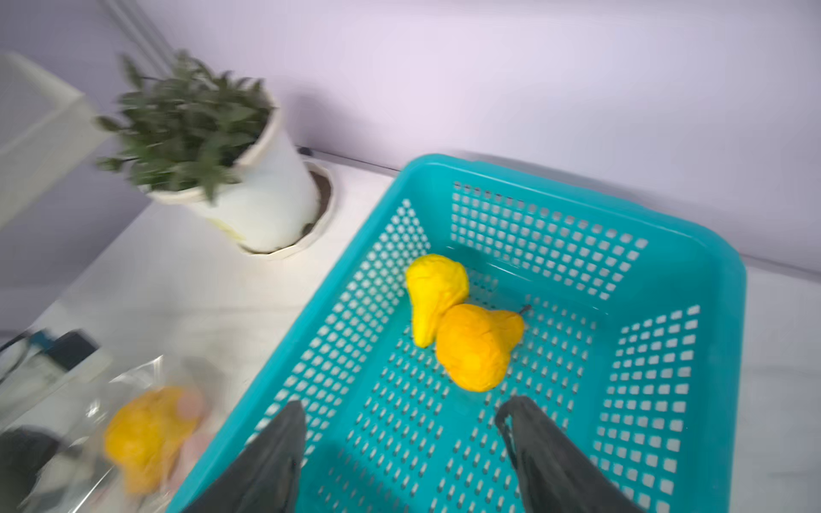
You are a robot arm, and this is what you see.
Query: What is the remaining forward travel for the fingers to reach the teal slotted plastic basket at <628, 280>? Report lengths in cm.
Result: Close to 15.3 cm.
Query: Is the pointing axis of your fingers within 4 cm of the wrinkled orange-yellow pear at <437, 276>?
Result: no
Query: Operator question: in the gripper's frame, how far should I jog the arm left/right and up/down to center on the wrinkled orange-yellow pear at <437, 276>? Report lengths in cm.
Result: The alignment correction needed for the wrinkled orange-yellow pear at <437, 276> in the end effector's frame is 2.8 cm right and 5.6 cm down.
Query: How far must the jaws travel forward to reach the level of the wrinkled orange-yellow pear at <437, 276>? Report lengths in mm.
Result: That'd be 173 mm.
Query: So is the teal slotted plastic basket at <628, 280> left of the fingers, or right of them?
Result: Easy: right.
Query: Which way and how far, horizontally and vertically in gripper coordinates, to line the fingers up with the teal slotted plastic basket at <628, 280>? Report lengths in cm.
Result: The gripper should go 19.3 cm right and 4.6 cm down.
